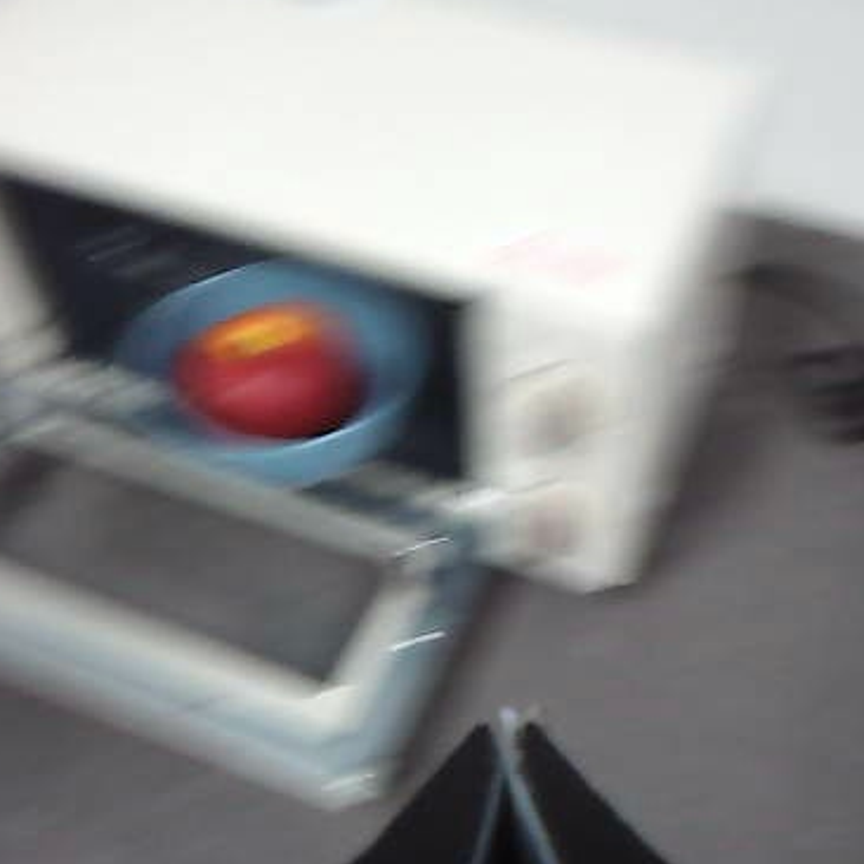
Prompt: In the real world, how wide is the apple? Tell me briefly.
Response: Looks like 7.5 centimetres.

Prompt: I'm wondering how far the apple at (x=267, y=371) is from the oven at (x=442, y=197). Tell me briefly.
Response: 10.4 centimetres or so.

Prompt: Camera distance of the oven? Tell me briefly.
Response: 43.9 centimetres or so.

